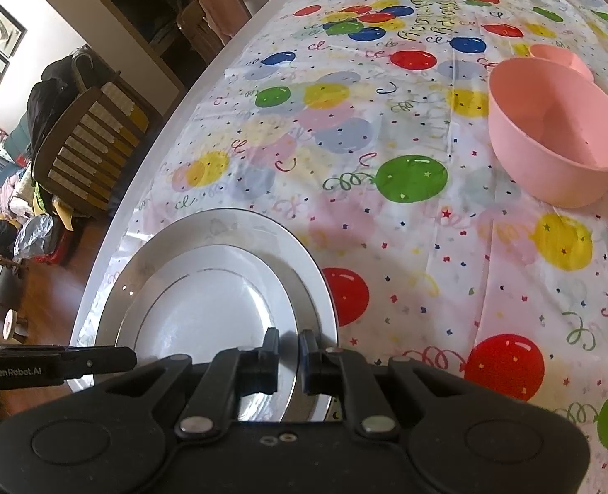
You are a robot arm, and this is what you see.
- pixel (270, 276) to pixel (77, 39) straight line (cm): 217
- pixel (270, 276) depth from viewpoint (cm): 17
- distant one of pixel (417, 155), pixel (145, 57): pixel (145, 57)
- pixel (77, 39)/pixel (475, 260) farther from lens: pixel (77, 39)
- pixel (212, 38)-pixel (122, 282) closer to camera: pixel (122, 282)
- direct distance pixel (417, 155)–pixel (122, 282) (cm): 25
- distance from pixel (212, 38) to pixel (145, 57) (cm): 125
